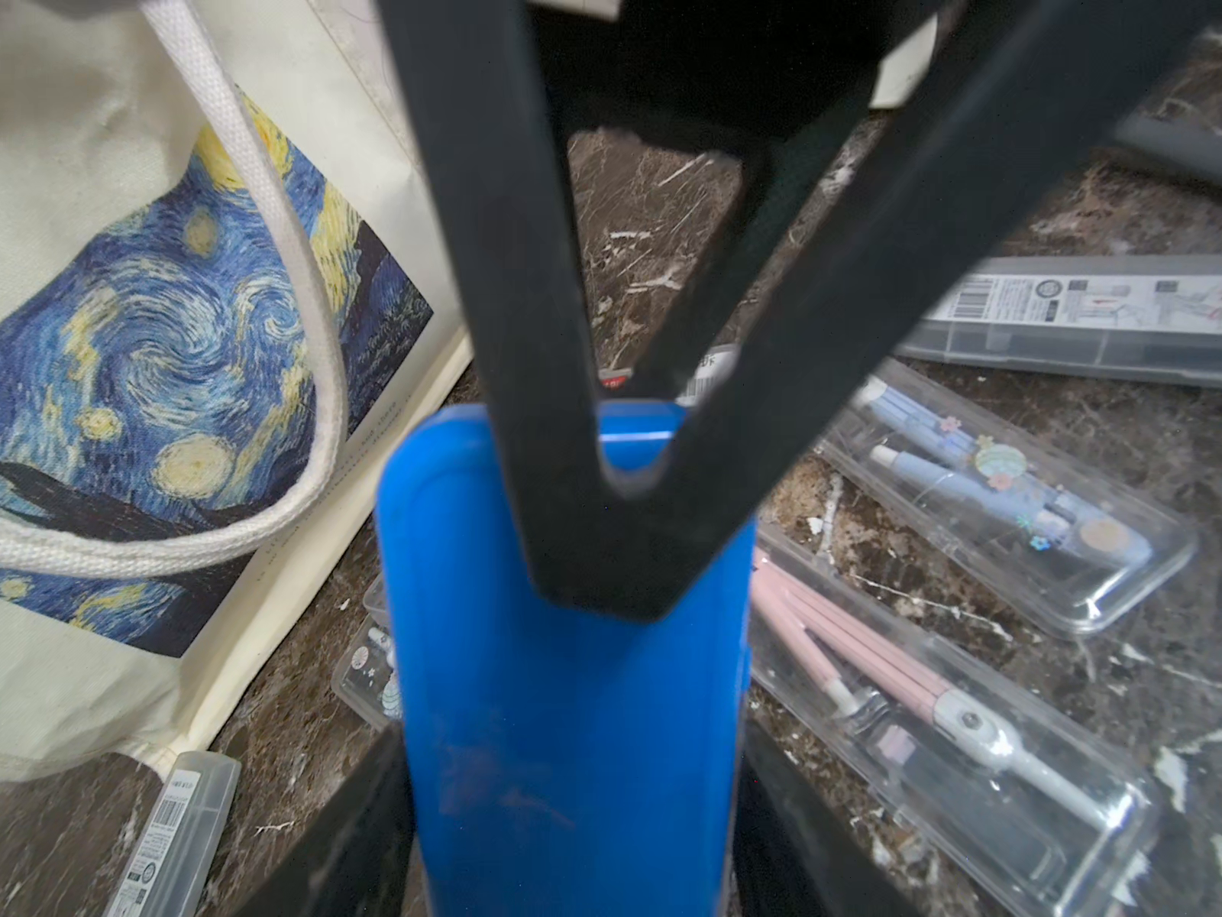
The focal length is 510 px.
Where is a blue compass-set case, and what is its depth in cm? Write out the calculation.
Location: (558, 675)
Edges: (396, 661), (751, 661)
Size in the image = 751 - 396 = 355 px
Actual size ≈ 4.8 cm
Distance = focal length · actual size / size in the image = 510 · 4.8 / 355 = 6.9 cm
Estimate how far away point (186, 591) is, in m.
0.245
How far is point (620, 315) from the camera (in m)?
0.335
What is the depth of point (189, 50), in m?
0.176
